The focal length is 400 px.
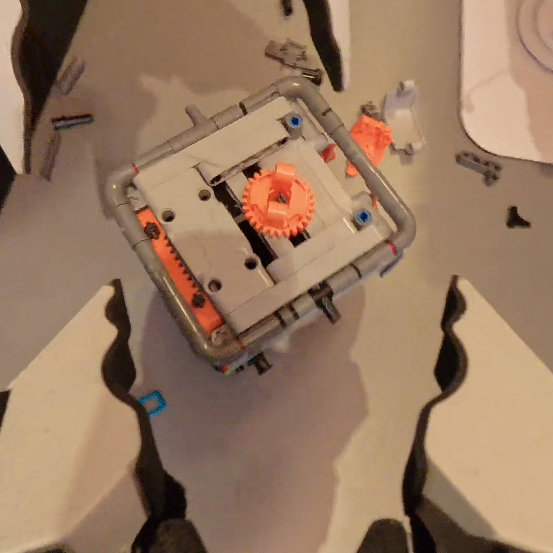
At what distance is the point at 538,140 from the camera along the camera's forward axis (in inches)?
11.89

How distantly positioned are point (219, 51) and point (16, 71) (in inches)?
7.92

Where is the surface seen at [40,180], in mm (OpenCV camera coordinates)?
(-148, -58, 265)

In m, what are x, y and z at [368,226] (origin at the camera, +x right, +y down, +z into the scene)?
(0.037, -0.018, 0.162)

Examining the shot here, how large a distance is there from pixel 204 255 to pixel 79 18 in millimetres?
244

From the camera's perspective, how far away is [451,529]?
6.3 centimetres

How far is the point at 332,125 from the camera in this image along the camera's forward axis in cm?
17.5

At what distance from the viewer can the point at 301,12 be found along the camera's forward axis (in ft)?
1.045

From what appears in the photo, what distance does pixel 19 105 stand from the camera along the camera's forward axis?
13.4 cm

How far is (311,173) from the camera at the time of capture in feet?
0.551

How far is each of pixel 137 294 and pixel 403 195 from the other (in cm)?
18.9

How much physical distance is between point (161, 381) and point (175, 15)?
10.03 inches

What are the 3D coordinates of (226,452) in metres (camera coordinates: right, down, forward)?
(-0.029, 0.105, 0.230)

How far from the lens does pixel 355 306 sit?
0.856 ft

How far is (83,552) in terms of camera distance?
0.058 metres

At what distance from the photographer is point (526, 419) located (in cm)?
7.5
